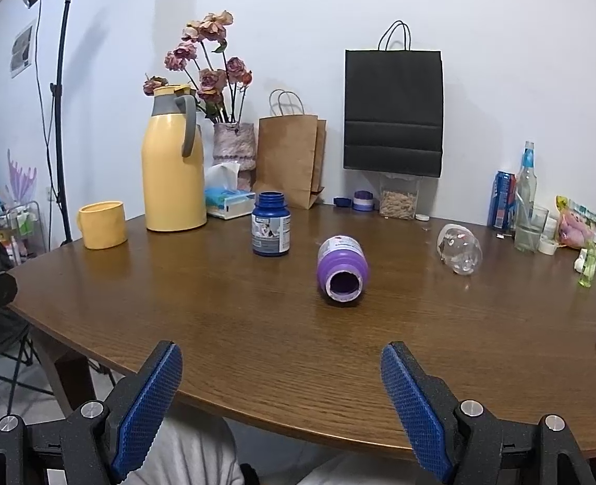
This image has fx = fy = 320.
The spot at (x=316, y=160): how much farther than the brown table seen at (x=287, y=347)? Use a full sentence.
Taking the brown table seen at (x=287, y=347) as the reference, the spot at (x=316, y=160) is farther away by 58.0 centimeters.
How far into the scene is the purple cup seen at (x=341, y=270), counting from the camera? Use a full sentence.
In camera coordinates, the purple cup seen at (x=341, y=270) has a depth of 35.8 centimeters.
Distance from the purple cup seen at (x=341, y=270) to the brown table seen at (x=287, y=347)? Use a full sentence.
The Euclidean distance from the brown table seen at (x=287, y=347) to the purple cup seen at (x=341, y=270) measures 10.8 centimeters.
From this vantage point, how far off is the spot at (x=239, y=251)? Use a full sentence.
Measured from the camera, the spot at (x=239, y=251) is 54.1 centimeters away.
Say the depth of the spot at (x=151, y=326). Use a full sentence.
The spot at (x=151, y=326) sits 32.1 centimeters from the camera.
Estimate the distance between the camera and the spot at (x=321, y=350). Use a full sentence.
The distance from the camera to the spot at (x=321, y=350) comes out to 29.8 centimeters.
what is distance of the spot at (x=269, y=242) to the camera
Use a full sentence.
The distance between the lens and the spot at (x=269, y=242) is 51.5 centimeters.
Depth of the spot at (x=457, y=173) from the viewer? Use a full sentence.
The z-distance from the camera to the spot at (x=457, y=173) is 82.7 centimeters.
